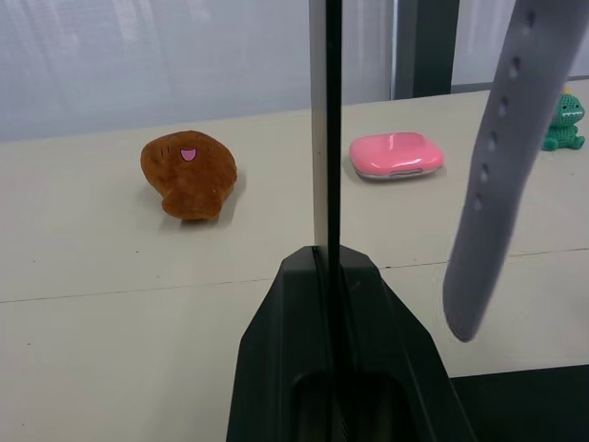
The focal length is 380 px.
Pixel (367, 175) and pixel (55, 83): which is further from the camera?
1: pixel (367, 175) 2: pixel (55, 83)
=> 2
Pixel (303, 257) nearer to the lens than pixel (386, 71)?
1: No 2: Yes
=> 2
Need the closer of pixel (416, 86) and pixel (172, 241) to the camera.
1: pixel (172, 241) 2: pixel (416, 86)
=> 1
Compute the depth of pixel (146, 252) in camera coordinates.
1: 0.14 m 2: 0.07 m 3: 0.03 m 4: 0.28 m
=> 4
